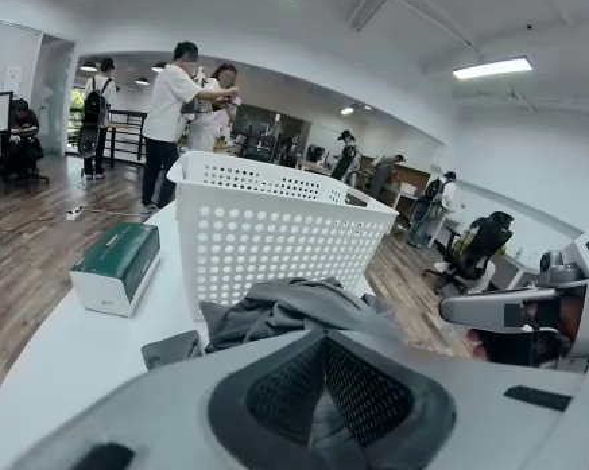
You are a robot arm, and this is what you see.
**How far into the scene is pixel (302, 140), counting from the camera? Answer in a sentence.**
Relative to the camera, pixel (302, 140) sits at a depth of 4.60 meters.

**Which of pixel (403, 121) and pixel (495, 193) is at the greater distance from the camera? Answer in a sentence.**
Comparing pixel (403, 121) with pixel (495, 193), the object at greater depth is pixel (403, 121).

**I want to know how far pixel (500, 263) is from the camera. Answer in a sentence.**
Pixel (500, 263) has a depth from the camera of 1.96 meters.

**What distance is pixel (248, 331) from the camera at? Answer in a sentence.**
The scene depth at pixel (248, 331) is 0.18 meters.

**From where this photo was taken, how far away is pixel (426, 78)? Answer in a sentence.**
In camera coordinates, pixel (426, 78) has a depth of 3.02 meters.

